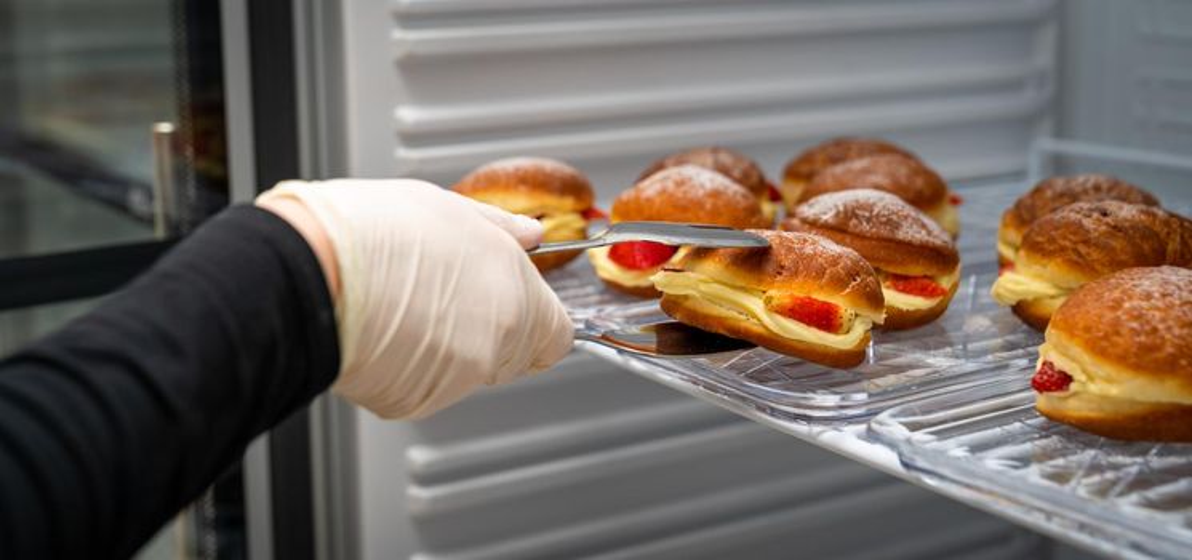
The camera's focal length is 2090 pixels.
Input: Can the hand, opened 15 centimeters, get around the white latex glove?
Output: Yes.
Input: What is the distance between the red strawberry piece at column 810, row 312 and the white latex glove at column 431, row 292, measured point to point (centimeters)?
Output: 18.5 centimeters.
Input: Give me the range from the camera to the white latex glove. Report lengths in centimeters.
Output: 84.8 centimeters.
